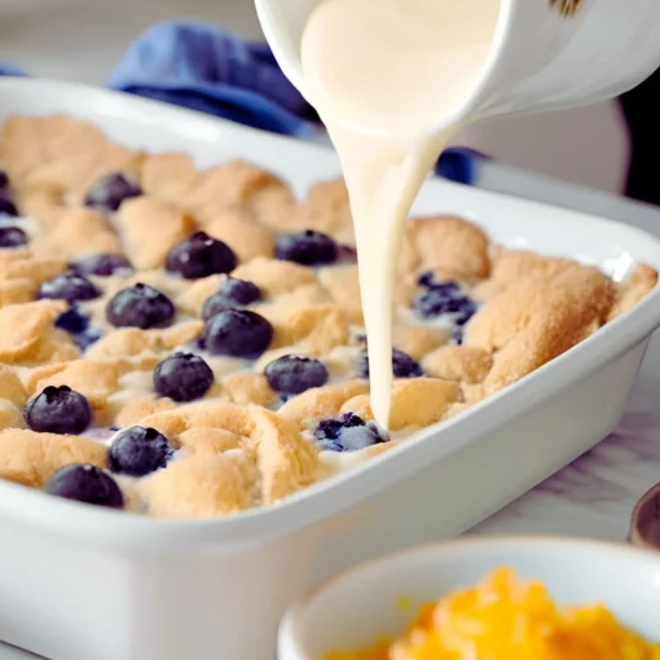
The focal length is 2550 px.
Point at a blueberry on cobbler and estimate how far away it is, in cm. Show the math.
Pixel: (86, 485)
Endpoints: (48, 478), (126, 500)
Span in the image = sqrt((126 - 48)^2 + (500 - 478)^2) = 81 px
Actual span ≈ 1.8 cm
Distance from the camera = focal length * actual span / span in the image = 2550 * 1.8 / 81 = 56.7 cm
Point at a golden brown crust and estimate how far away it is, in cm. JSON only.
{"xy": [117, 363], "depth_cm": 64.5}
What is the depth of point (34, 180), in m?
0.77
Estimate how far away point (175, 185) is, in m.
0.76
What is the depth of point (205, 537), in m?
0.52
